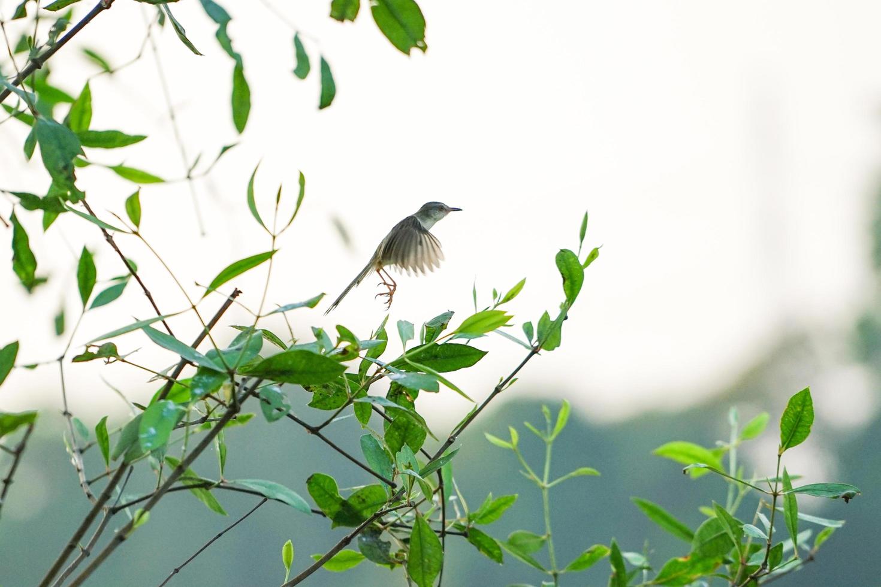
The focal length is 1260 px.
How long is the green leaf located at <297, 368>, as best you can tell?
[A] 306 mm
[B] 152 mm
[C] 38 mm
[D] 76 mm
D
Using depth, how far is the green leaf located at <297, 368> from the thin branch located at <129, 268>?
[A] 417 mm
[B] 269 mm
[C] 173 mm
C
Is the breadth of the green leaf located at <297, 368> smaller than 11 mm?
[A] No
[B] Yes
A
